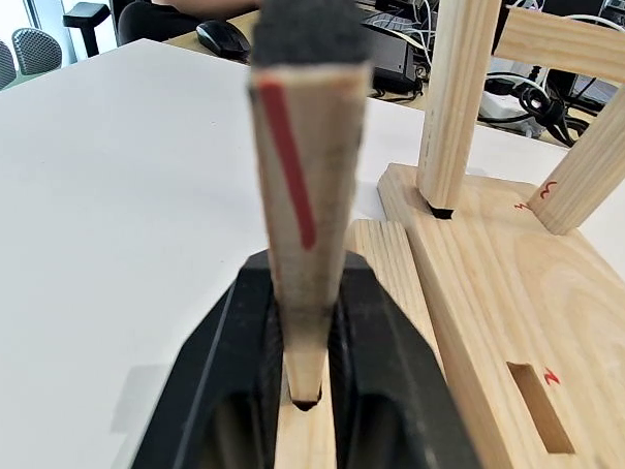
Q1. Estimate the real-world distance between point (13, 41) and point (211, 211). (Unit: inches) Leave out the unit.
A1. 64.9

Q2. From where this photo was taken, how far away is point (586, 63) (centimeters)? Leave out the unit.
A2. 17.8

